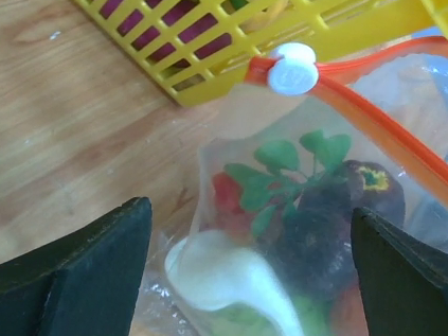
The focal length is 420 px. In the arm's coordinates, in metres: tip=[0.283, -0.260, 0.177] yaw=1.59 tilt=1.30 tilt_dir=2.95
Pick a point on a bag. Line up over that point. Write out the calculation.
Bag: pixel (379, 131)
Where the gripper would land: (96, 253)
Offset right in the image ~ 0.019 m
Offset up in the image ~ 0.023 m
Image right, in the arm's axes = (cos(yaw), sin(yaw)) = (cos(1.59), sin(1.59)) = (-0.019, 1.000)
Image up, in the arm's axes = (-sin(yaw), cos(yaw)) = (-1.000, -0.019)
Move = offset right * image right + offset up * image up = 0.019 * (-0.019, 1.000) + 0.023 * (-1.000, -0.019) = (-0.023, 0.019) m
Goal = tip + move = (0.283, -0.260) + (-0.023, 0.019) = (0.260, -0.241) m
Distance to move = sqrt((-0.023)**2 + 0.019**2) = 0.030 m
Lined up already (within 0.02 m)? 0.030 >= 0.02, so no
